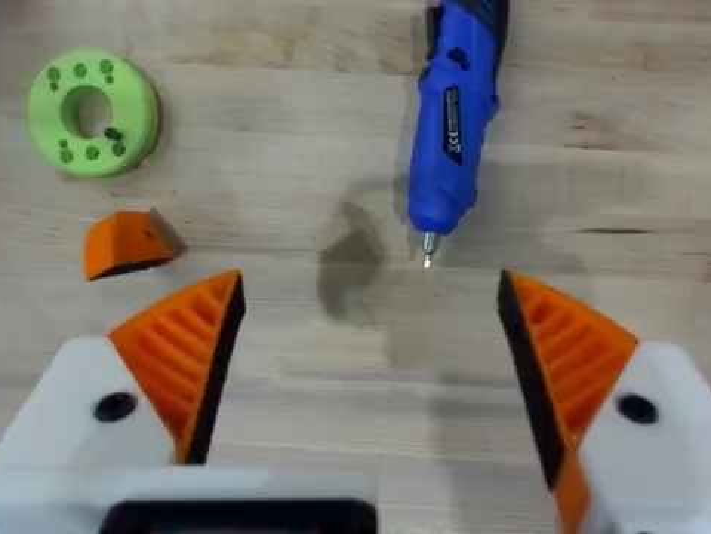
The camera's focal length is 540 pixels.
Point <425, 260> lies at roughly 40.0 cm from the camera.
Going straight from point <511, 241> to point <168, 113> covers 27.2 cm.
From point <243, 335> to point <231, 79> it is 19.2 cm.
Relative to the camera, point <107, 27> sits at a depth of 40.0 cm.
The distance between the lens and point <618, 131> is 39.0 cm.
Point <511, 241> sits 40.2 cm from the camera.
